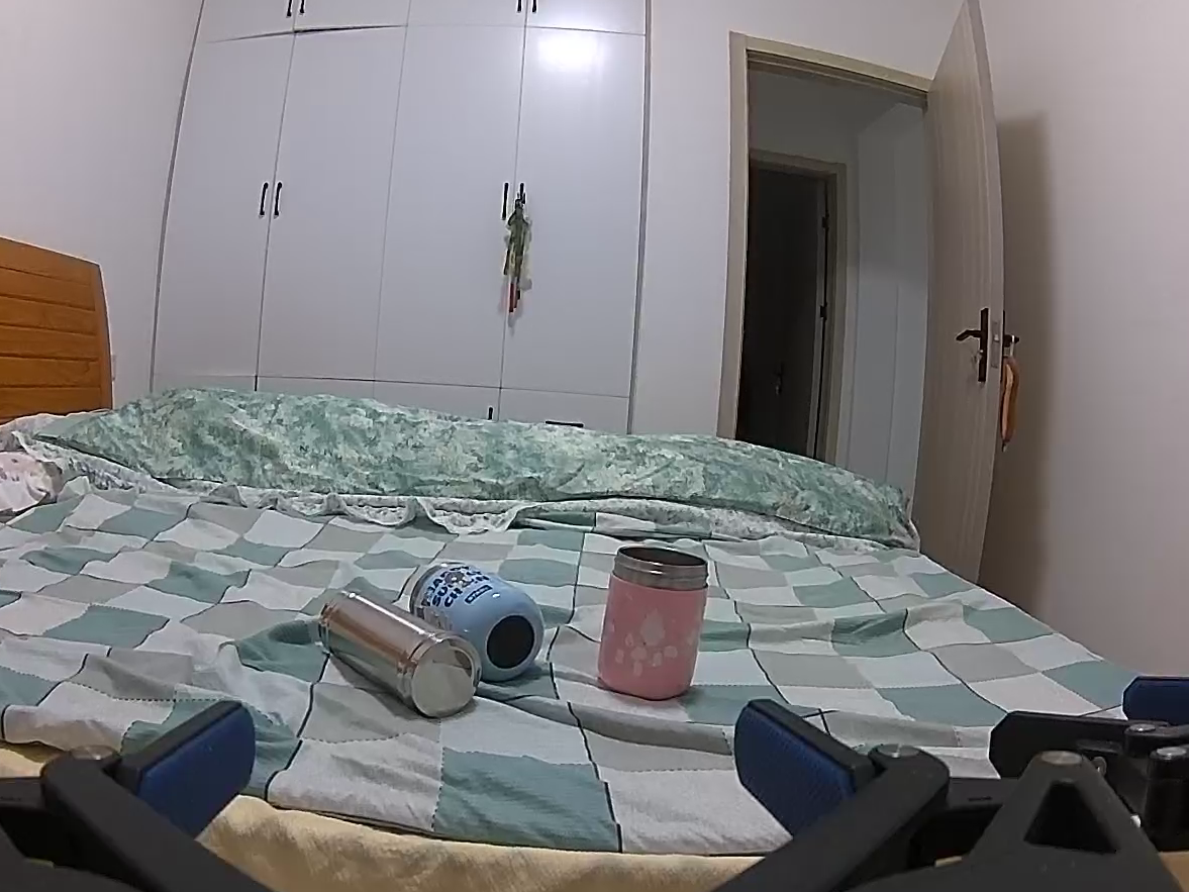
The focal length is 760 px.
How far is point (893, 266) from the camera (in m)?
3.242
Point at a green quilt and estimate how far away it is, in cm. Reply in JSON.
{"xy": [481, 452], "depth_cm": 139.3}
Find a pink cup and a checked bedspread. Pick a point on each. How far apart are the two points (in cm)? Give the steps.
Pink cup: pixel (650, 621), depth ≈ 57.9 cm
Checked bedspread: pixel (116, 624), depth ≈ 63.6 cm
Offset across the image ≈ 47.4 cm
Depth offset = 63.6 - 57.9 = 5.7 cm
Straight-line distance = √(offset across the image² + depth offset²) = √(47.4² + 5.7²) = 47.7 cm
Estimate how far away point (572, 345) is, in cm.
241.8
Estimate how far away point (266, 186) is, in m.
2.395
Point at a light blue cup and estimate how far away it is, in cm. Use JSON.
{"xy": [478, 619], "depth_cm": 59.5}
